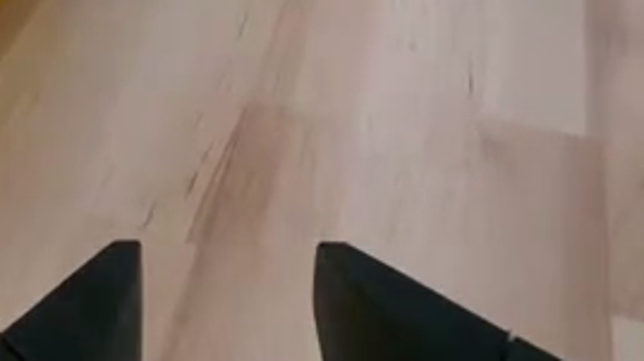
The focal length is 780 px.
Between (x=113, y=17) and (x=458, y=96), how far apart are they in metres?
0.156

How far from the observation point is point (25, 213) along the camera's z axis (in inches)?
10.77

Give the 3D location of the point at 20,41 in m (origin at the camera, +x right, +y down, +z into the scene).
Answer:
(-0.135, -0.063, 0.329)

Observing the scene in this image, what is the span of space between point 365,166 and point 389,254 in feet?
0.132

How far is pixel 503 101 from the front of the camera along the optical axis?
340 millimetres

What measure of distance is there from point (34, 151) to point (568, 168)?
207 mm

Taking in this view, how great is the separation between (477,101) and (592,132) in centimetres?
4.5

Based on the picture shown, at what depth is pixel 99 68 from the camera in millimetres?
324

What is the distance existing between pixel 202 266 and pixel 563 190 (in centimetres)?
14.0

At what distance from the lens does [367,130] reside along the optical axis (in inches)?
12.63

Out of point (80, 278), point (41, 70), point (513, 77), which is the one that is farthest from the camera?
point (513, 77)

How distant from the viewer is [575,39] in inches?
14.59

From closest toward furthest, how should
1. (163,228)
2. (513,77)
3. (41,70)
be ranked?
1. (163,228)
2. (41,70)
3. (513,77)

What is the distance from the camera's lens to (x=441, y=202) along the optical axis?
30.3 cm

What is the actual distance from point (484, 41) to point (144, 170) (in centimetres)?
16.6

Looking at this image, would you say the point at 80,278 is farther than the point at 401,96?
No

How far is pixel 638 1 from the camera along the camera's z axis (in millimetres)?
393

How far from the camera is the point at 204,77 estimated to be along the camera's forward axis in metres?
0.329

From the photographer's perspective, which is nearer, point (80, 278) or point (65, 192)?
point (80, 278)

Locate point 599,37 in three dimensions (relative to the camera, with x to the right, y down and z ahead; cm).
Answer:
(12.0, -6.5, 37.4)

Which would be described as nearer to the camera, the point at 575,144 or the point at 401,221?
the point at 401,221

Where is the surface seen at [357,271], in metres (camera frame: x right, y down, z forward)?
(0.004, 0.011, 0.097)

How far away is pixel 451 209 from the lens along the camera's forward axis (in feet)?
0.987
